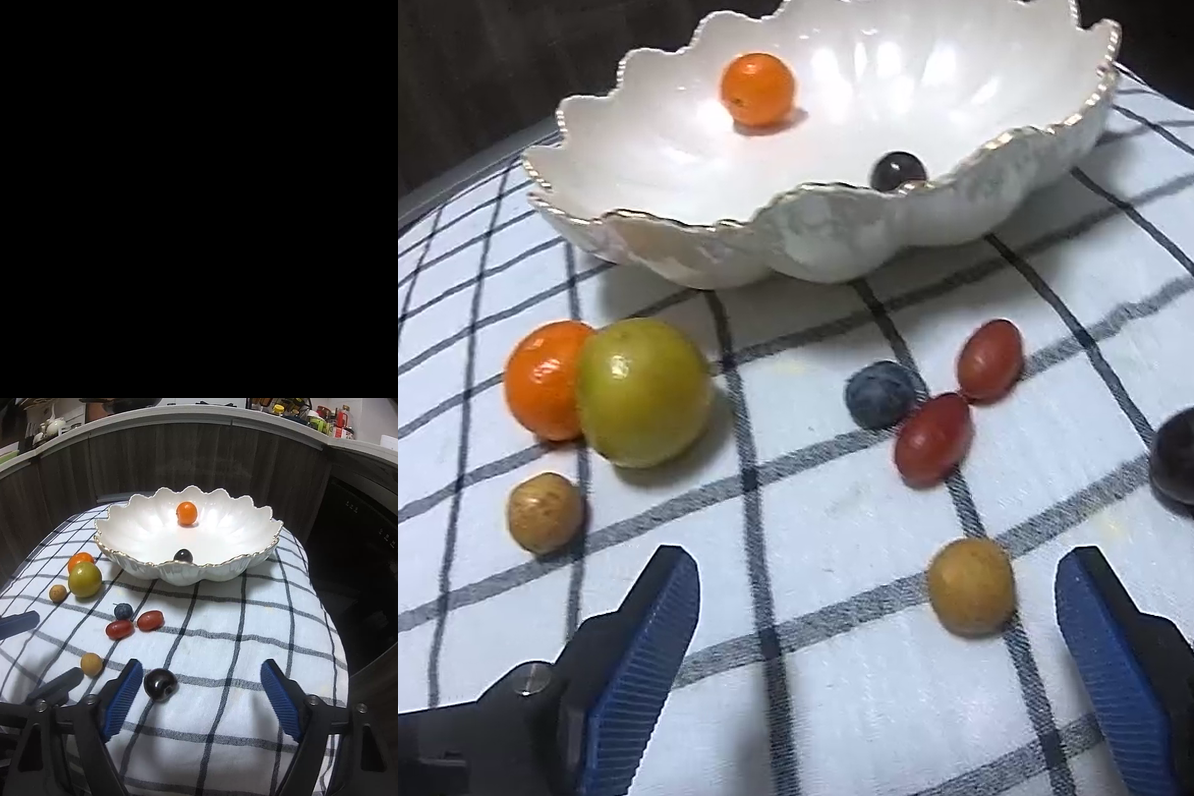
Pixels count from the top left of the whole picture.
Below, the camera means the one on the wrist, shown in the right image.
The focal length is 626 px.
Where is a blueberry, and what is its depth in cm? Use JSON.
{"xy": [882, 393], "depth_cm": 19.2}
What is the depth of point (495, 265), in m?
0.314
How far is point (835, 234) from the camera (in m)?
0.186
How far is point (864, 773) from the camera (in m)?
0.127
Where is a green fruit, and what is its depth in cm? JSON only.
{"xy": [645, 390], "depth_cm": 17.6}
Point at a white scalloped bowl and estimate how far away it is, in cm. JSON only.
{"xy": [681, 232], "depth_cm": 18.4}
